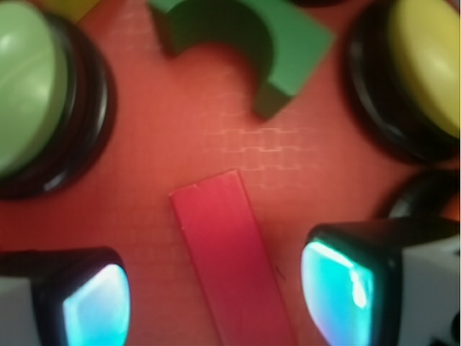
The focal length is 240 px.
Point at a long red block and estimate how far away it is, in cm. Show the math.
Pixel: (215, 215)
Edges: (199, 279), (267, 256)
Apparent span = √((267 − 199)² + (279 − 256)²) = 72 px
True span ≈ 2.7 cm
Distance = focal length × true span / apparent span = 240 × 2.7 / 72 = 9.0 cm
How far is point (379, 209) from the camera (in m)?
0.109
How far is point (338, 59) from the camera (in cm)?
11.1
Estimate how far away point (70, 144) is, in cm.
8.4
